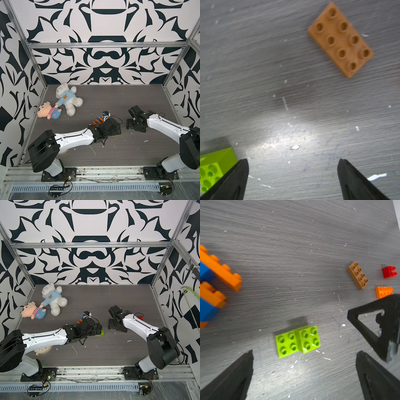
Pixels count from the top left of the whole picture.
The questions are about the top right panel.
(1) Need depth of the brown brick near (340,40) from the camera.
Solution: 10.8 cm.
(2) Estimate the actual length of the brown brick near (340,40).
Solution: 6.1 cm.
